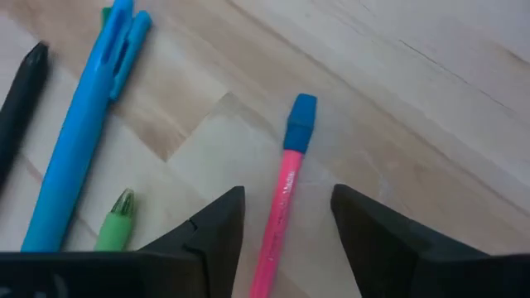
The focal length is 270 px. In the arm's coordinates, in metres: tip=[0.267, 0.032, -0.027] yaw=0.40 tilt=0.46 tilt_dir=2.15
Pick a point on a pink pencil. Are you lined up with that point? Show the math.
Pink pencil: at (285, 186)
Spot straight below the gripper: (292, 196)
Gap right in the image ~ -0.003 m
Gap up in the image ~ 0.004 m
Image right, in the arm's axes = (cos(yaw), sin(yaw)) = (cos(0.40), sin(0.40)) = (0.921, 0.389)
Image up, in the arm's axes = (-sin(yaw), cos(yaw)) = (-0.389, 0.921)
Move = gap right * image right + gap up * image up = -0.003 * (0.921, 0.389) + 0.004 * (-0.389, 0.921) = (-0.004, 0.003) m
Target = tip + move = (0.267, 0.032) + (-0.004, 0.003) = (0.263, 0.035) m
Length of the move = sqrt((-0.004)**2 + 0.003**2) = 0.005 m
Lined up (within 0.02 m)? 0.005 < 0.02, so yes
